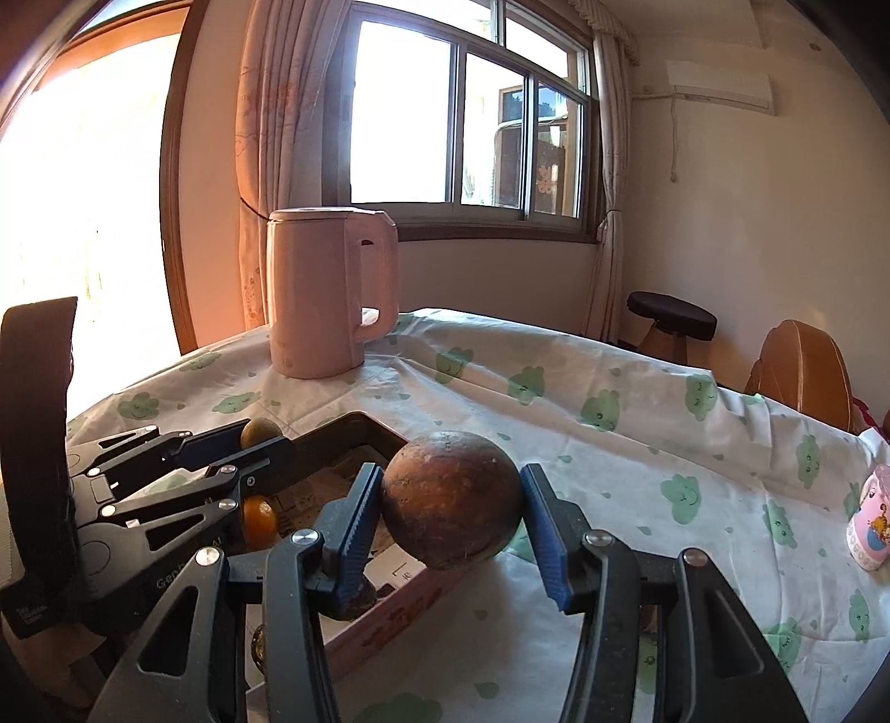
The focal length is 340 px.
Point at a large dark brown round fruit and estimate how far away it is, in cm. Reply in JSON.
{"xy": [452, 490], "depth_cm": 9.4}
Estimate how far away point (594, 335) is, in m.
2.197
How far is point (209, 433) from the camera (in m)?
0.152
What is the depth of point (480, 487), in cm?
9.5
